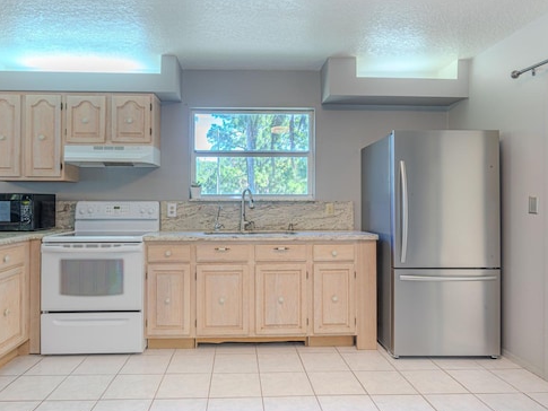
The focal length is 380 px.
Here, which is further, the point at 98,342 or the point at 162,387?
the point at 98,342

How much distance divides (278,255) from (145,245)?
103 centimetres

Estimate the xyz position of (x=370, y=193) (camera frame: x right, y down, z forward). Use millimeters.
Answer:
(829, -106, 3358)

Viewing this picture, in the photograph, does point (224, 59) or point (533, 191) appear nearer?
point (533, 191)

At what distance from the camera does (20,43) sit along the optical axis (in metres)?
2.81

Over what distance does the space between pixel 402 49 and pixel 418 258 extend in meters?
1.68

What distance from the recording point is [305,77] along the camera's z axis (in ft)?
11.7

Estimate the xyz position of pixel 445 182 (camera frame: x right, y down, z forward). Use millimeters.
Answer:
(1244, -171, 2840)

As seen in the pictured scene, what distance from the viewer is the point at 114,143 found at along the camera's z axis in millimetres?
3070

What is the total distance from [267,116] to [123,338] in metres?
2.27

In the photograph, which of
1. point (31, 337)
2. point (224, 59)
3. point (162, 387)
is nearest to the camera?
point (162, 387)

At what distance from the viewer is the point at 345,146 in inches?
142

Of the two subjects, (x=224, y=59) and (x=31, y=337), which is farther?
(x=224, y=59)

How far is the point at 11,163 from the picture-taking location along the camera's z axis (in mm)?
2998

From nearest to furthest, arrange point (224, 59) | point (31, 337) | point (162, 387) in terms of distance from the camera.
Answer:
1. point (162, 387)
2. point (31, 337)
3. point (224, 59)

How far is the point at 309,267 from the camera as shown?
299 centimetres

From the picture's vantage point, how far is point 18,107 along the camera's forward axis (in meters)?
2.99

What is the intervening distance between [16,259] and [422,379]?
9.39 feet

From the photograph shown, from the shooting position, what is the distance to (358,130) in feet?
11.9

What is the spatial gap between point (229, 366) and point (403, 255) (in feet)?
4.83

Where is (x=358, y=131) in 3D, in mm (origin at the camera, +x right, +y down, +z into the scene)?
(795, -703, 3629)

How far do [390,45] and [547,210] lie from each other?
1623mm

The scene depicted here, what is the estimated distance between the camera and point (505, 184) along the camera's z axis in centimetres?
296
